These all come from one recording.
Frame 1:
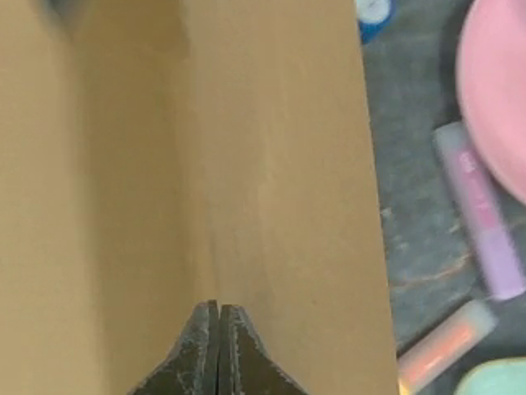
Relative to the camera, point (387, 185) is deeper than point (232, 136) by 260 mm.
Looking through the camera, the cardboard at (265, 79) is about 173 mm away.
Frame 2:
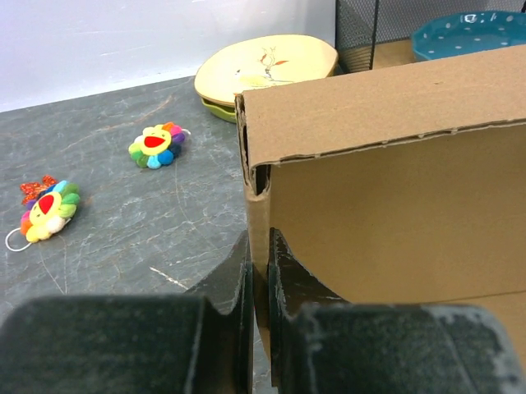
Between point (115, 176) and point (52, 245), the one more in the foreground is point (52, 245).
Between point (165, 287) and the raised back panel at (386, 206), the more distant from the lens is point (165, 287).
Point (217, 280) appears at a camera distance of 89 mm.
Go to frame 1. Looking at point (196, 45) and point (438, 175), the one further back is point (438, 175).
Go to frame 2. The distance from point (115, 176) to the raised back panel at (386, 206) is 329 mm.
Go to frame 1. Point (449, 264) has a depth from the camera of 427 mm.
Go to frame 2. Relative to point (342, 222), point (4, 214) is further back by 191 mm.
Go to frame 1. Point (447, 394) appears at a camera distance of 416 mm.
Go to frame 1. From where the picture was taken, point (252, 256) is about 163 mm away.
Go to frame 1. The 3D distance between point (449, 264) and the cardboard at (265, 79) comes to 292 mm.
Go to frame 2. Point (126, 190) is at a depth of 367 mm.
